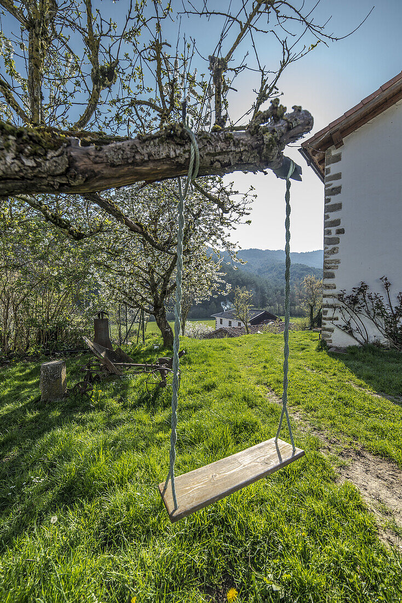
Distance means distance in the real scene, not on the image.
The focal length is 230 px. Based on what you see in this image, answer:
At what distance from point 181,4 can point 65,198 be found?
3.47 metres

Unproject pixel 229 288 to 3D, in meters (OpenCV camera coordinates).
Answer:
(1.41, -0.66, 11.34)

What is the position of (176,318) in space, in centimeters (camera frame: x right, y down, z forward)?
(-14, 10, 128)

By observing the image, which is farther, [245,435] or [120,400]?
[120,400]

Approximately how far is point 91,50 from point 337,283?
7.65m

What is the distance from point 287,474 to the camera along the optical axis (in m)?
2.39

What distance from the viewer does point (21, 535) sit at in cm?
182

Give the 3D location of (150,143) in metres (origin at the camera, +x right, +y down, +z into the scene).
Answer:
(-0.33, -1.04, 1.53)

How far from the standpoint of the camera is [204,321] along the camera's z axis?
61.6m

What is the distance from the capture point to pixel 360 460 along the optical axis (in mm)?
2633

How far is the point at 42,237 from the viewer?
599 centimetres

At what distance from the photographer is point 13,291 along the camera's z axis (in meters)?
7.38

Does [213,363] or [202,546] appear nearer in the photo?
[202,546]

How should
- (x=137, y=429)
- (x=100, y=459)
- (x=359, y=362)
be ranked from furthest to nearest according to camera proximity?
(x=359, y=362), (x=137, y=429), (x=100, y=459)

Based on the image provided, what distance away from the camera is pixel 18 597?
134 cm

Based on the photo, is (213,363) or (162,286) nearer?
(213,363)

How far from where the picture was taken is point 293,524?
1842 mm

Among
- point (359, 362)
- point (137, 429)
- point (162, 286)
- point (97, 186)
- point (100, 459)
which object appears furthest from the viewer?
point (162, 286)

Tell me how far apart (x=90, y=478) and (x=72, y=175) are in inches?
109

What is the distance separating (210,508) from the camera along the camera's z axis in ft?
6.62

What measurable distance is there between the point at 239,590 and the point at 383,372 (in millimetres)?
5041

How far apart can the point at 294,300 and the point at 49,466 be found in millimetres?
67628

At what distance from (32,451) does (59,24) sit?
6.32 m
